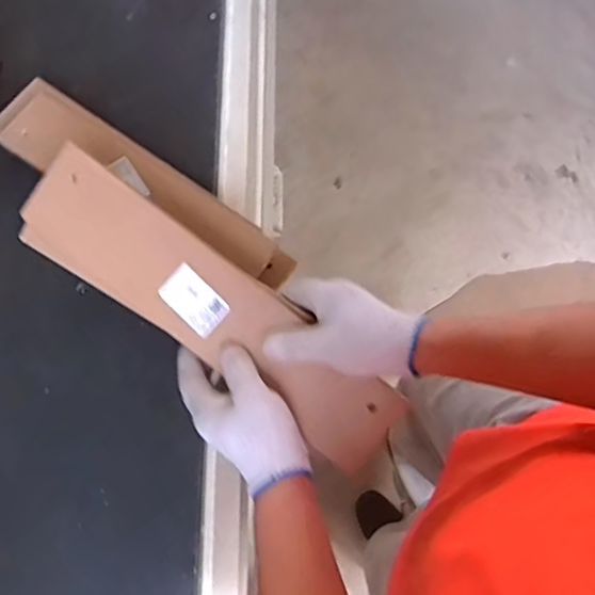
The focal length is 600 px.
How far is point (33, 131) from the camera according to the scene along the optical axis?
72.1cm

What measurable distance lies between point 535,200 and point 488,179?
0.150m

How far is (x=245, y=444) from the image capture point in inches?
20.05

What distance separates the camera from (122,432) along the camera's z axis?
0.675 meters

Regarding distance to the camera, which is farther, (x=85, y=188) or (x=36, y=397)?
(x=36, y=397)

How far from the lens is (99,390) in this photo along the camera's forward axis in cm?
68.9

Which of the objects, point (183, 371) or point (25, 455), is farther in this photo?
point (25, 455)

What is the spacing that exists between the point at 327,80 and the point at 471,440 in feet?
4.767

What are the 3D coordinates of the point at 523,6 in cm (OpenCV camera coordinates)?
(67.7, -87.2, 178.8)

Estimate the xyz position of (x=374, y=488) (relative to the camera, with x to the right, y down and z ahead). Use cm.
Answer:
(18.6, 45.9, 142.9)

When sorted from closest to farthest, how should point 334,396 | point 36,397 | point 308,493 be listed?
point 308,493 < point 334,396 < point 36,397

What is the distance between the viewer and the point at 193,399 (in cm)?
54.3

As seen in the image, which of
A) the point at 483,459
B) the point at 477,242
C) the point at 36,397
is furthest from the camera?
the point at 477,242

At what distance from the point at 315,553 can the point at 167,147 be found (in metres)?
0.577

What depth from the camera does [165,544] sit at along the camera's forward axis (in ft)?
2.136

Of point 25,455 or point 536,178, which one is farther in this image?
point 536,178

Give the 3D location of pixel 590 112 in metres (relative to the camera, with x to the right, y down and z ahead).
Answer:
(0.886, -0.560, 1.802)

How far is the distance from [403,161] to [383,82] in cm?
27.0

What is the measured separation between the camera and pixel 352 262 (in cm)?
165.6

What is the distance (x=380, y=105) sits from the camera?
184.0 cm

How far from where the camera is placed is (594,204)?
1752mm

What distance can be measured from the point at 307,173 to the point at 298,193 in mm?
71

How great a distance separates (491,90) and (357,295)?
5.064 feet
